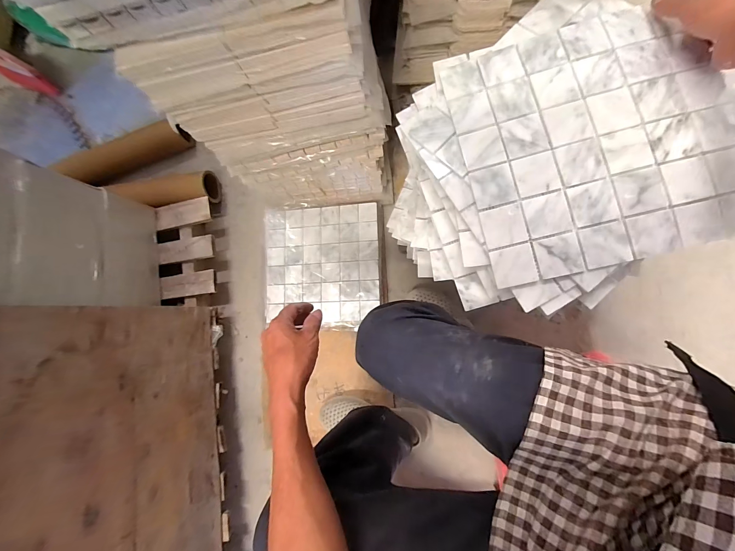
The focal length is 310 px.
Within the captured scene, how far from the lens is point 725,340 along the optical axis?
0.687 meters

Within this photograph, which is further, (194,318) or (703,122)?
(194,318)

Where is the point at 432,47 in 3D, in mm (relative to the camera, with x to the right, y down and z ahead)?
(135, -468, 635)

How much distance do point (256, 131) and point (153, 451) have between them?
66.6cm

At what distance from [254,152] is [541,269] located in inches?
21.02

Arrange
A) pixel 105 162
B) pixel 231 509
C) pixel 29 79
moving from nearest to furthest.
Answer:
pixel 231 509 → pixel 105 162 → pixel 29 79

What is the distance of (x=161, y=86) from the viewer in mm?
442

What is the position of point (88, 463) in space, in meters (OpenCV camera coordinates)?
(-0.486, 0.328, 0.538)

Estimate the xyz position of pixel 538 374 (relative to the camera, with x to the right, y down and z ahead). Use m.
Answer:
(0.179, 0.103, 0.322)

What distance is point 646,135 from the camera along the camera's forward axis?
36.2 centimetres

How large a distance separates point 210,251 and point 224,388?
0.384m

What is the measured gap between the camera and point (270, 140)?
558 mm

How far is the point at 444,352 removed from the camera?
345 millimetres

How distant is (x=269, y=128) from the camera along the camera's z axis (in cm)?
53.5

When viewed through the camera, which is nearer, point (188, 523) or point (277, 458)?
point (277, 458)

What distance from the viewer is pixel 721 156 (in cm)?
35.3

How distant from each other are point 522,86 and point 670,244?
25.5cm

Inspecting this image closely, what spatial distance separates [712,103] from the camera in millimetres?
359

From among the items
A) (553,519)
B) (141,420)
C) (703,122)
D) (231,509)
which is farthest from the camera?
(231,509)

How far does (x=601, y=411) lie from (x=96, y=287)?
923 mm

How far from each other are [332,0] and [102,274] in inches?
29.22

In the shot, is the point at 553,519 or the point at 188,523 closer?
the point at 553,519

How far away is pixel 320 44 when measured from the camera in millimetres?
394
